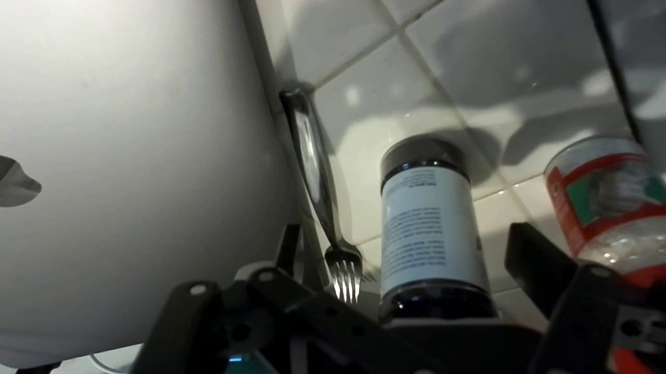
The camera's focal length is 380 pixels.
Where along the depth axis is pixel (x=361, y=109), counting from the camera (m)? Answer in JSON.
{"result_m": 0.186}
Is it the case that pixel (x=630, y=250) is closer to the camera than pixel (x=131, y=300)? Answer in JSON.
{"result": true}
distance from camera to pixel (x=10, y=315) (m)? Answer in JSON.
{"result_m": 0.241}
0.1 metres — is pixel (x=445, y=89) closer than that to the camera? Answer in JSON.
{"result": false}
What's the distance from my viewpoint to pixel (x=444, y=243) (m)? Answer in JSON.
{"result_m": 0.154}
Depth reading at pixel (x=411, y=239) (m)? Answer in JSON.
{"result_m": 0.159}
